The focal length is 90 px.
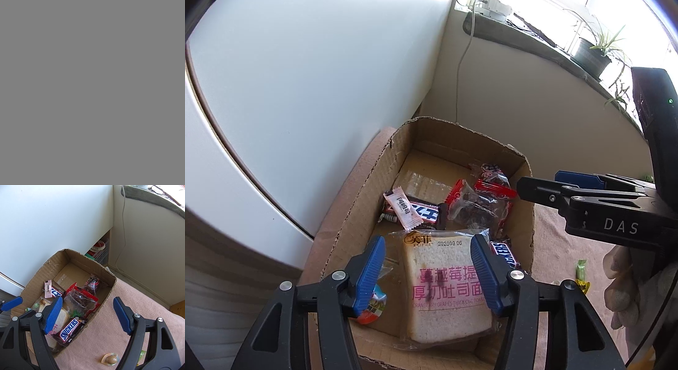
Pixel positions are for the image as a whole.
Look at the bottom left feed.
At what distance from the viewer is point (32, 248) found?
0.640ft

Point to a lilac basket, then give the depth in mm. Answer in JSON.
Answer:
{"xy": [102, 253], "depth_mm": 706}

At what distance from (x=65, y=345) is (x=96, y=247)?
60.6 cm

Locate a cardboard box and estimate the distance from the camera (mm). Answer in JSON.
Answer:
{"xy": [41, 276], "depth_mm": 207}

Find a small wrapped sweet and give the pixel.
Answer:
(110,358)

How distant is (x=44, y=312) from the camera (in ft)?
0.248

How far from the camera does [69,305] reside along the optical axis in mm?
184

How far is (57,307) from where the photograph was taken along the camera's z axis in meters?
0.094

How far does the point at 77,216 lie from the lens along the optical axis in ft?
0.865

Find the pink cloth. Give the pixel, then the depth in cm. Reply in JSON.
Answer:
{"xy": [150, 307], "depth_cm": 18.5}

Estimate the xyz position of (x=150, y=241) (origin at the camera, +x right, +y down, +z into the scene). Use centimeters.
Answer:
(36.0, -21.1, 41.5)

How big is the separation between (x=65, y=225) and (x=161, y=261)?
23.58 inches

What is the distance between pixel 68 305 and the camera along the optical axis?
182mm

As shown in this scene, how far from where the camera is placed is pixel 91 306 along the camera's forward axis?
184 mm

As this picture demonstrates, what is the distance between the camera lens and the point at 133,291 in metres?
0.211

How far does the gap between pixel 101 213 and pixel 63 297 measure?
0.419 metres

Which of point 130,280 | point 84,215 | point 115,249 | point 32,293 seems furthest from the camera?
point 130,280

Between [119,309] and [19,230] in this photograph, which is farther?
[19,230]

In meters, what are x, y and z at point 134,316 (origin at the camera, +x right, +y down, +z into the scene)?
(0.042, 0.038, 0.073)

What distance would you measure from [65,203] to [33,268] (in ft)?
0.747

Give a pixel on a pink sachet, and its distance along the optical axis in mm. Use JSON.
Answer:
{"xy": [48, 289], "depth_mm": 206}

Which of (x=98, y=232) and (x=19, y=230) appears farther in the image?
(x=98, y=232)

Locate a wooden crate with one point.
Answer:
(184,309)
